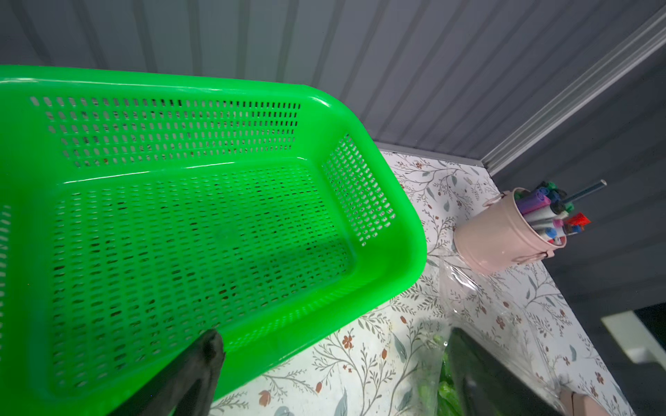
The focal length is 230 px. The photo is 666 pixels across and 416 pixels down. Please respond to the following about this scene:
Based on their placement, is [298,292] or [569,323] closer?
[298,292]

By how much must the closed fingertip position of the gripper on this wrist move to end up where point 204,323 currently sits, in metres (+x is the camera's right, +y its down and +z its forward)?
(-0.122, 0.053, 0.127)

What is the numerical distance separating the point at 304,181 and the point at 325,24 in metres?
0.20

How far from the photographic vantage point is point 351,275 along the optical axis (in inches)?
11.95

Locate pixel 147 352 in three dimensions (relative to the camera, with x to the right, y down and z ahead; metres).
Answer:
(-0.157, 0.115, 0.197)

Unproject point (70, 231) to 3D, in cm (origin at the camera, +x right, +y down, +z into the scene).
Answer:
(-24.5, 2.1, 21.7)

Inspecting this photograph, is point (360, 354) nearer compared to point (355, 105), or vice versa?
point (360, 354)

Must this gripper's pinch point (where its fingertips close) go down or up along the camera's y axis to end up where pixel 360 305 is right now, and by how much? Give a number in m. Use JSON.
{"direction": "down", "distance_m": 0.025}

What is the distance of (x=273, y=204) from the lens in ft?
1.03

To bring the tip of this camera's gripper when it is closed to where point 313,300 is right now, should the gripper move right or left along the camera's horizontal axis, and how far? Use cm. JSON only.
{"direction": "left", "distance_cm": 2.1}

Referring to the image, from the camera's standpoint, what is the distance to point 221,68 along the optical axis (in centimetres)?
33.6

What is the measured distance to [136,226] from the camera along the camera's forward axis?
0.24 m

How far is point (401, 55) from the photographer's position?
0.37m

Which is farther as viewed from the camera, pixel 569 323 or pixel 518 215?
pixel 569 323

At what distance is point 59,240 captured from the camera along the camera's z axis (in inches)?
8.29

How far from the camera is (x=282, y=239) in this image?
294 mm

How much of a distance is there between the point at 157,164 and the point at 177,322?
169 millimetres

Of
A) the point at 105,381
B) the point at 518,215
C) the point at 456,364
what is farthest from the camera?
the point at 518,215

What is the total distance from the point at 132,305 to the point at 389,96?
1.486ft

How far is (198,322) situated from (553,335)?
0.54m

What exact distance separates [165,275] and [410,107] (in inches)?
18.27

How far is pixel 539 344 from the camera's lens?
14.56 inches

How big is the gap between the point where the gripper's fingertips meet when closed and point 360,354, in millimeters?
201

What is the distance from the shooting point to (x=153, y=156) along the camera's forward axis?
0.869 ft

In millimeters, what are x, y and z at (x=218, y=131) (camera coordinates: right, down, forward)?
(-139, -86, 283)

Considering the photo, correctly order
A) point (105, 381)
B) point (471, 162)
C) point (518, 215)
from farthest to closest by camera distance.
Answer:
1. point (471, 162)
2. point (518, 215)
3. point (105, 381)

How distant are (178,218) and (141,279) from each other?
6.7 cm
